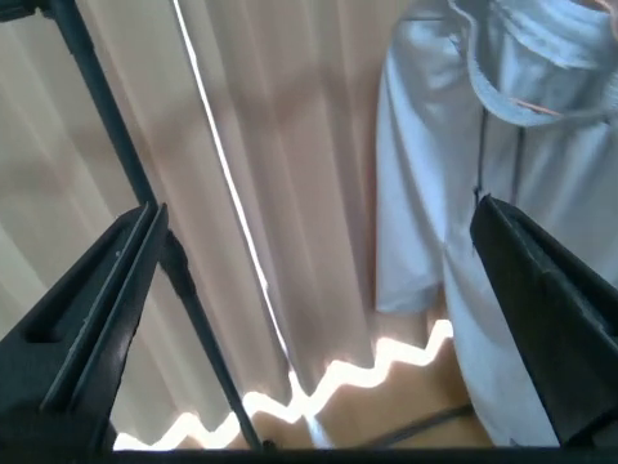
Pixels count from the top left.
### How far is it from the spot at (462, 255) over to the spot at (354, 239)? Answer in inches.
Roughly 9.7 in in a straight line.

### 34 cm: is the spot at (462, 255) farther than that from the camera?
yes

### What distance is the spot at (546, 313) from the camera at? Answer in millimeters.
About 120 mm.

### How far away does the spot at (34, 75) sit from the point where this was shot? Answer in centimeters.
Its depth is about 53.6 cm.

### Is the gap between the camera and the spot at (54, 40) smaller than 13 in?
no

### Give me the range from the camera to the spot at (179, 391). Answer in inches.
The depth is 38.0 in.

